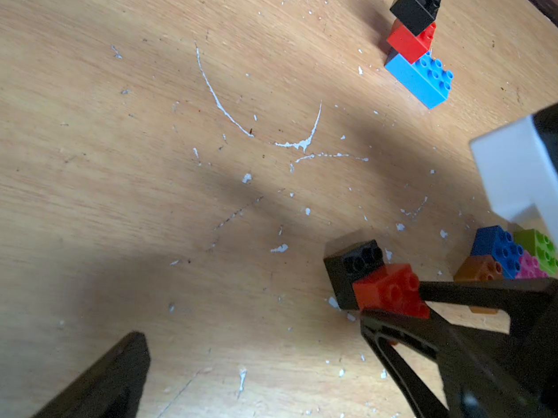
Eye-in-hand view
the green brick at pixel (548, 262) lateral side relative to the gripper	right
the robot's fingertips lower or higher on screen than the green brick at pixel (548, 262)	lower
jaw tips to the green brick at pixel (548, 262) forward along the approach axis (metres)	0.153
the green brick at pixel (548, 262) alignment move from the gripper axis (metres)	right: 0.248 and down: 0.106
